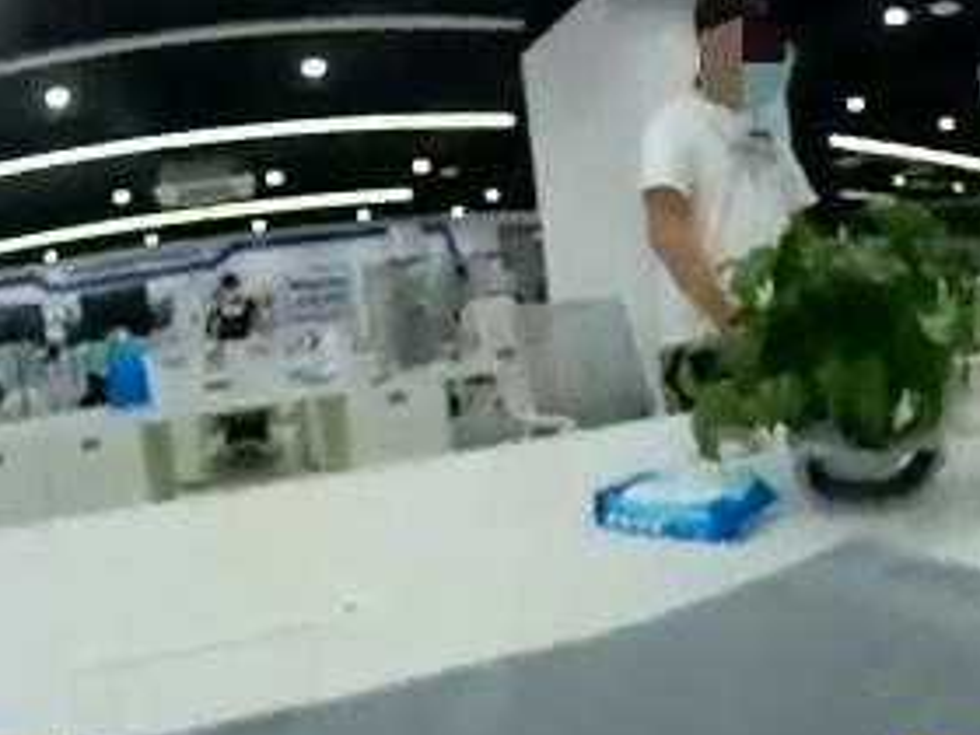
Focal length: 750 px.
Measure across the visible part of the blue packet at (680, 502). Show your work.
Actual size ≈ 18.2 cm
Edge pixels: (596, 502), (775, 502)
Apparent size = 775 - 596 = 179 px
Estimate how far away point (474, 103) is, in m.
5.47
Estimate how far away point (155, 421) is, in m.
2.87
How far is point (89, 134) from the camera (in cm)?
446.1
